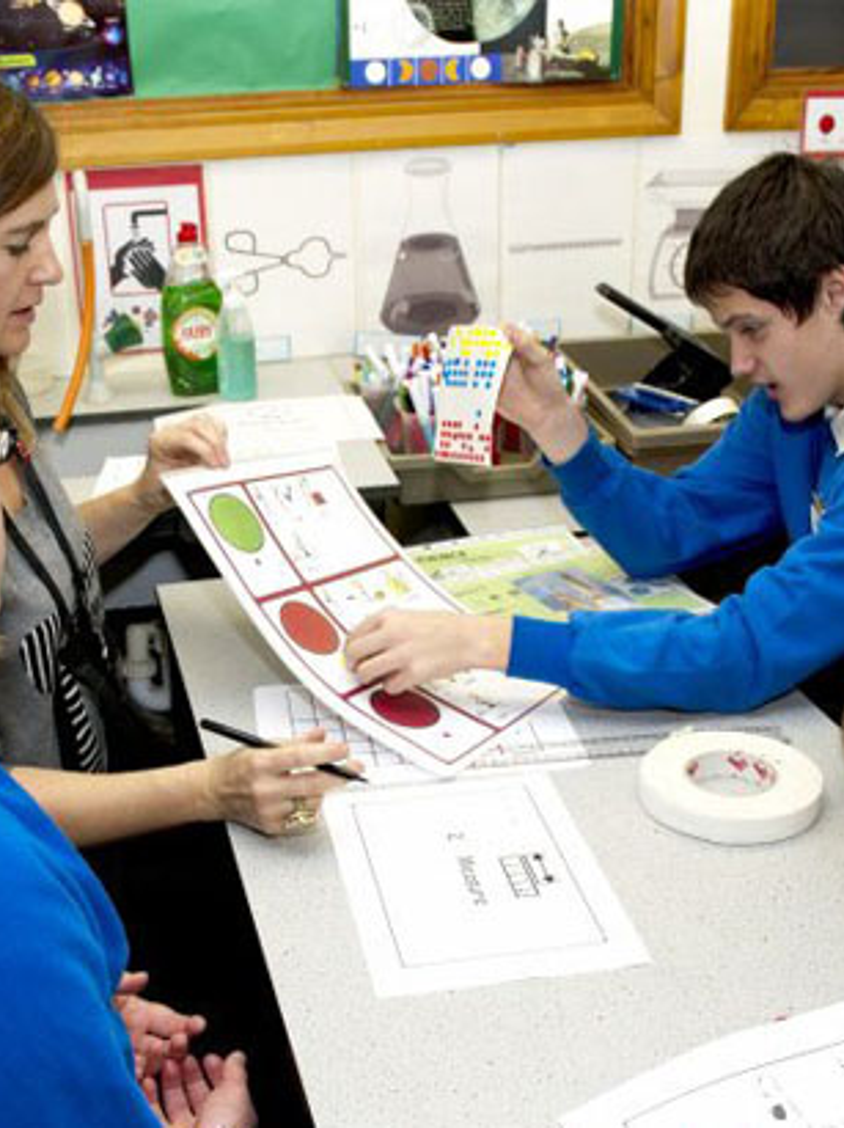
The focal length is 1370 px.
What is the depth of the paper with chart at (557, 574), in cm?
174.2
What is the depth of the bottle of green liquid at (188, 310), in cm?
225.6
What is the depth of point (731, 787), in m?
1.269
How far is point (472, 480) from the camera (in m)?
2.053
